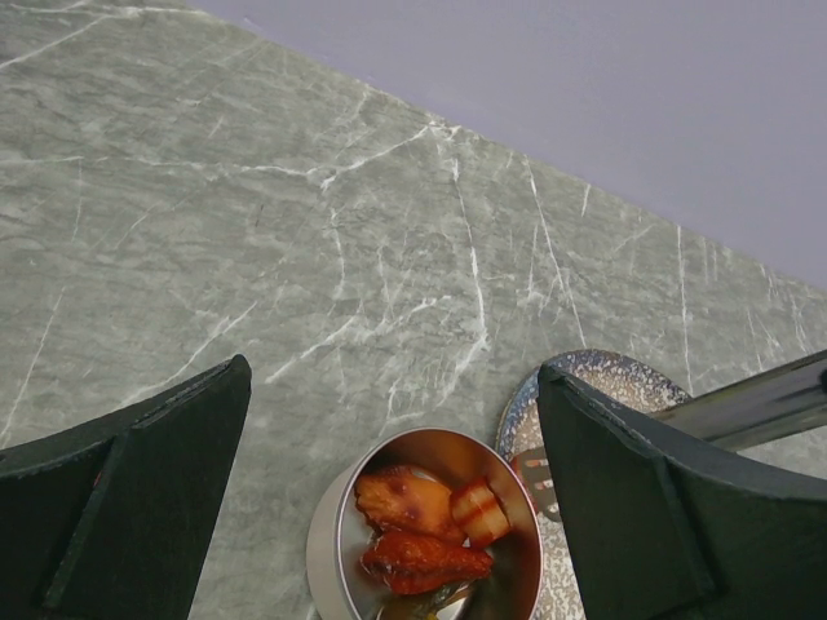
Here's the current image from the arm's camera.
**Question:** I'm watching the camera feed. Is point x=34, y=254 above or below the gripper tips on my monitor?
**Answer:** above

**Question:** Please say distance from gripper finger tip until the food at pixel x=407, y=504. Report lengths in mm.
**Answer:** 168

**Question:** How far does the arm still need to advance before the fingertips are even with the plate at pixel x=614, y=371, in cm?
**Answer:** 16

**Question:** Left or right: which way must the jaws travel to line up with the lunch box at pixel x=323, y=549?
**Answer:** left

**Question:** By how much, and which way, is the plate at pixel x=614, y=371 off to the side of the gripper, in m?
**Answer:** right: 0.18

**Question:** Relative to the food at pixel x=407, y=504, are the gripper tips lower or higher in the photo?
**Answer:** higher

